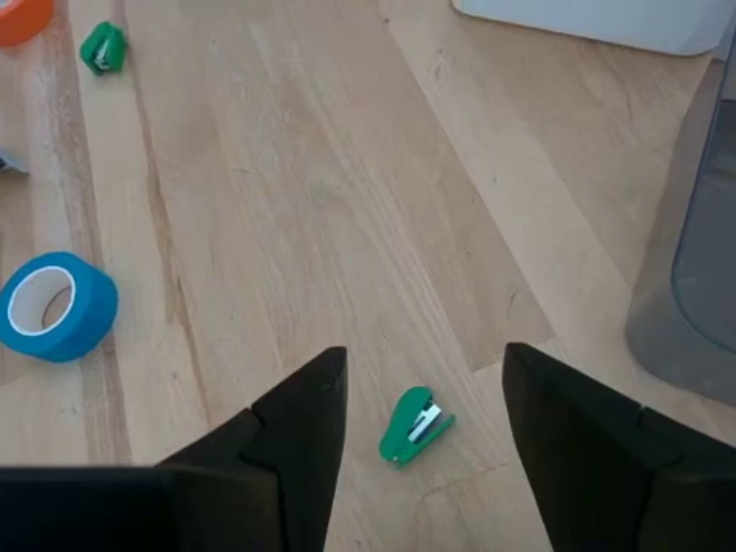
Would you mind estimating how wide the blue tape is?
1: 217 mm
2: 36 mm
3: 65 mm
4: 119 mm
Answer: 3
Say the depth of the blue tape.
1: 786 mm
2: 1328 mm
3: 276 mm
4: 466 mm
Answer: 3
